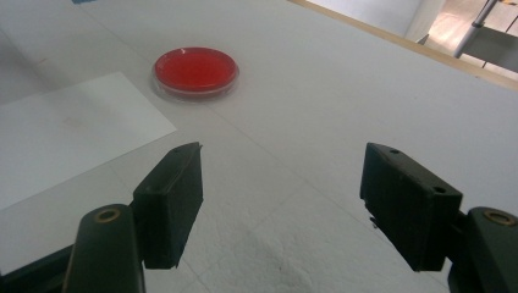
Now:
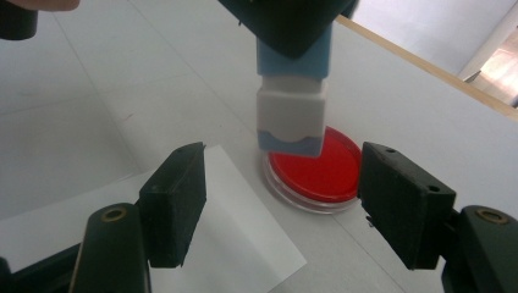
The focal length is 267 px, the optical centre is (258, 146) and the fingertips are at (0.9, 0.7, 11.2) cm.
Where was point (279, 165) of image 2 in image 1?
[163, 74]
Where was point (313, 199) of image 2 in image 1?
[192, 91]
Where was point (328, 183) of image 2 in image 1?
[206, 77]
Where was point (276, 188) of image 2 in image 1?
[163, 92]
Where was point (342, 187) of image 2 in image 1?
[220, 76]
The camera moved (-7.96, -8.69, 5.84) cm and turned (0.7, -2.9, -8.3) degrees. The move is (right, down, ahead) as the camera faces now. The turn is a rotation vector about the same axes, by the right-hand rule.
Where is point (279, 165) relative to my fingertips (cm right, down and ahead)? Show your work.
Match in image 1: (163, 74)
Lens distortion: small
Without the rotation = (163, 74) rotated by (-0.7, 2.9, 8.3) degrees = (189, 67)
Disparity in y = 67 - 165 = -98 px
Pixels from centre = 67 - 146 = -79 px
Depth = (focal length * move down - pixels from centre * move ahead) / disparity = (267 * (-8.69) - (-79) * 5.84) / (-98) = (-2320.23 - (-461.36)) / (-98) = -1858.87 / (-98) = 19.0 cm
Right of the camera = (x - centre x) * depth / focal length = (279 - 258) * 19.0 / 267 = 1.5 cm
Down from the camera = (y - centre y) * depth / focal length = (165 - 146) * 19.0 / 267 = 1.4 cm
From the fingertips = (right, down, depth) - fingertips = (1.5, 1.4, 19.0) - (0.9, 0.7, 11.2) = (0.6, 0.7, 7.8) cm
Would the fingertips close on that exact spot? no
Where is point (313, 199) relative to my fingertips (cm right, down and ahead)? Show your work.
Match in image 1: (192, 91)
Lens distortion: small
Without the rotation = (192, 91) rotated by (-0.7, 2.9, 8.3) degrees = (215, 87)
Disparity in y = 87 - 199 = -112 px
Pixels from centre = 87 - 146 = -59 px
Depth = (focal length * move down - pixels from centre * move ahead) / disparity = (267 * (-8.69) - (-59) * 5.84) / (-112) = (-2320.23 - (-344.56)) / (-112) = -1975.67 / (-112) = 17.6 cm
Right of the camera = (x - centre x) * depth / focal length = (313 - 258) * 17.6 / 267 = 3.6 cm
Down from the camera = (y - centre y) * depth / focal length = (199 - 146) * 17.6 / 267 = 3.5 cm
From the fingertips = (right, down, depth) - fingertips = (3.6, 3.5, 17.6) - (0.9, 0.7, 11.2) = (2.7, 2.8, 6.4) cm
Would the fingertips close on that exact spot? no
